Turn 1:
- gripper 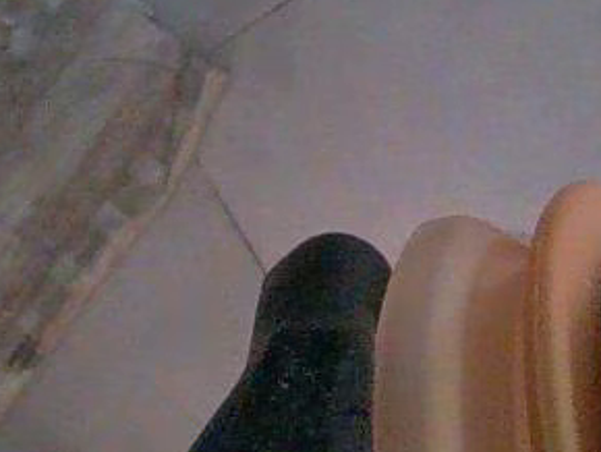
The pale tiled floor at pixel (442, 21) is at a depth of 682 mm.
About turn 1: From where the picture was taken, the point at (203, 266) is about 710 mm away.
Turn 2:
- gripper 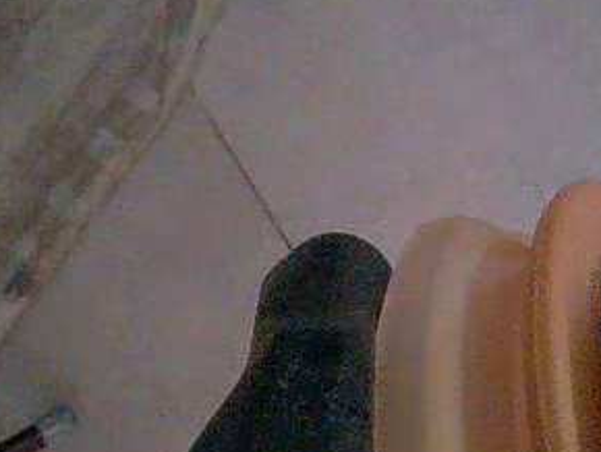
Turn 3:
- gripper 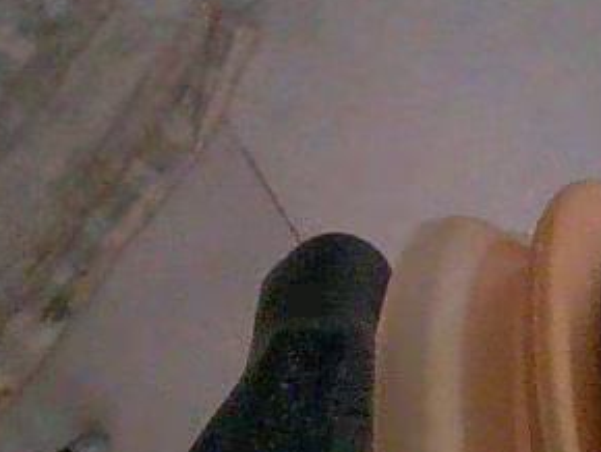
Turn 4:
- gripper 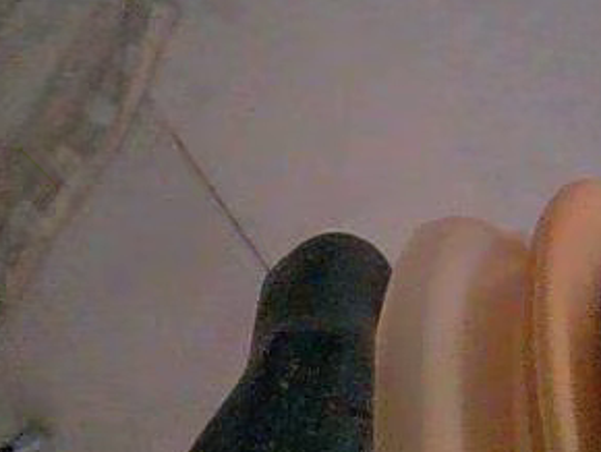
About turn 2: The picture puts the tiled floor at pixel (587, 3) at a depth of 640 mm.
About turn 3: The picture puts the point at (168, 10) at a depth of 735 mm.
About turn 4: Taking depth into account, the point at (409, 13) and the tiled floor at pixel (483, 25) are 60 mm apart.
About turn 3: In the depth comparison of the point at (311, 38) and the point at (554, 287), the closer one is the point at (554, 287).
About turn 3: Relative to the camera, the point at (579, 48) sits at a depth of 655 mm.
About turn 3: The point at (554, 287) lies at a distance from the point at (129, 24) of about 698 mm.
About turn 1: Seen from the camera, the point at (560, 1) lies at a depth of 662 mm.
